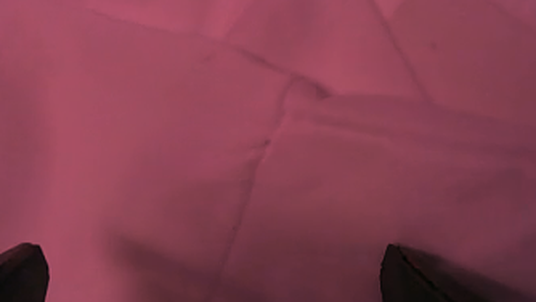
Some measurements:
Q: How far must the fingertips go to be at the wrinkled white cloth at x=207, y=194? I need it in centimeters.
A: 2.9 centimeters
